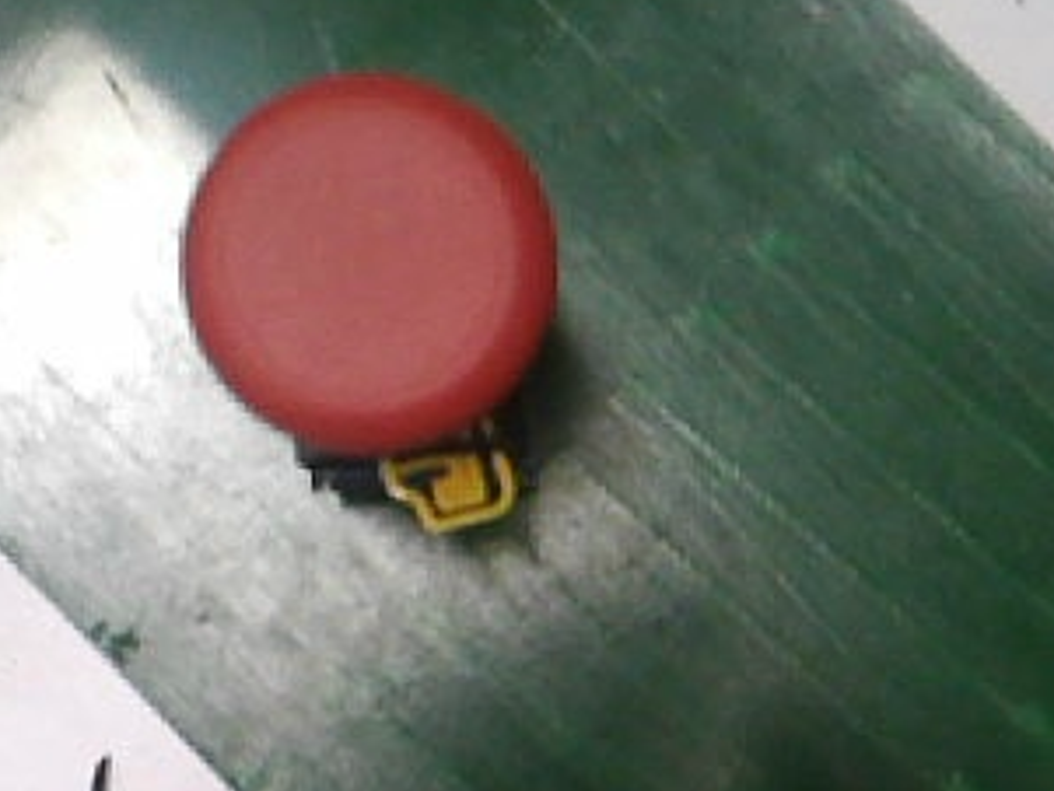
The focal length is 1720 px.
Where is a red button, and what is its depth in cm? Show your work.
Position in the image: (376, 236)
Edges: (369, 75), (369, 453)
Apparent span = 453 - 75 = 378 px
True span: about 3.6 cm
Depth = focal length * true span / apparent span = 1720 * 3.6 / 378 = 16.4 cm
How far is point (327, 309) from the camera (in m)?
0.162
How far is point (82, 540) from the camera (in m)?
0.248
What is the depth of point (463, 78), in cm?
25.3
